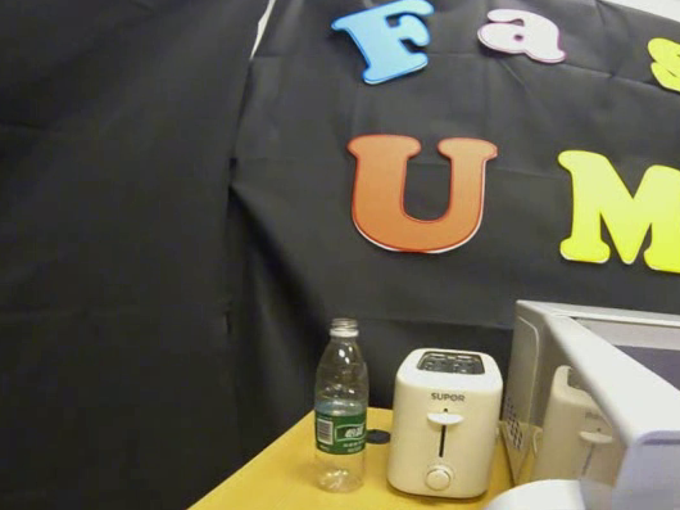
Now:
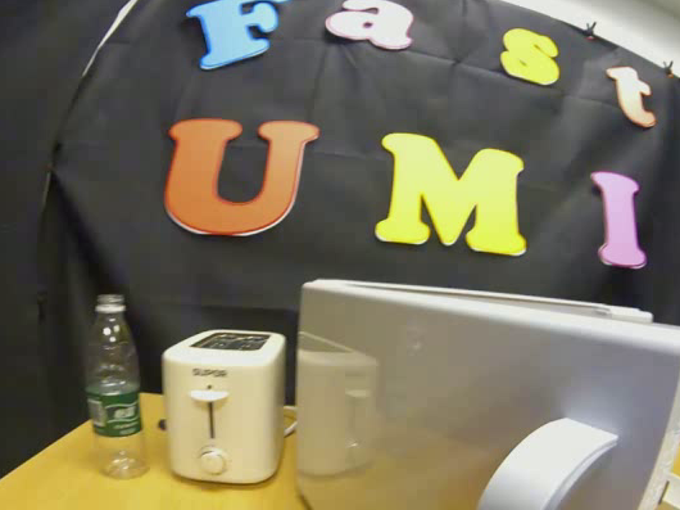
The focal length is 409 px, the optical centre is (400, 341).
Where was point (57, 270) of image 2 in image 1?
[243, 282]
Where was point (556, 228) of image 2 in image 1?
out of view
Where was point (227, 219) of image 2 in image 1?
[418, 236]
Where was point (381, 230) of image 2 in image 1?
[566, 249]
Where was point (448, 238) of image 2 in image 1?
[627, 257]
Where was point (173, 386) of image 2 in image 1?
[407, 407]
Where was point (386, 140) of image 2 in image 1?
[562, 157]
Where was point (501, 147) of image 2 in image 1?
[667, 163]
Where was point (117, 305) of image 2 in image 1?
[350, 330]
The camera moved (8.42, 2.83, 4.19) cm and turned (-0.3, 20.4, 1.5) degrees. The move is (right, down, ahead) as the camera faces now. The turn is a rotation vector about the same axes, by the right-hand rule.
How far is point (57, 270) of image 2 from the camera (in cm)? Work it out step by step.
In image 1: (243, 282)
Lens distortion: too large to triangulate
Depth ≈ 57.6 cm
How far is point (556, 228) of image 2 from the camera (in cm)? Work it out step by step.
In image 1: out of view, so can't triangulate
Depth ≈ 86.0 cm
